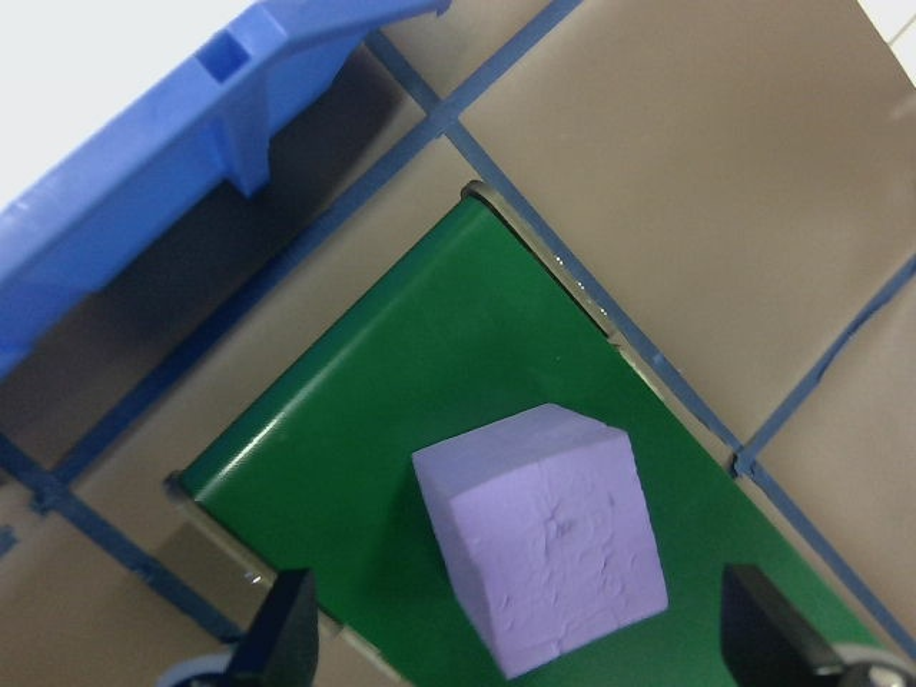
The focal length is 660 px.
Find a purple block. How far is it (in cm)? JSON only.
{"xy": [536, 504], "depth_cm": 20.0}
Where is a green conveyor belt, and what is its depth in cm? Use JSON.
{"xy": [465, 337], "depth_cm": 25.0}
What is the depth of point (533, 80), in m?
0.326
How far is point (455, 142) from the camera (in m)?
0.317
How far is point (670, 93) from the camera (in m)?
0.346
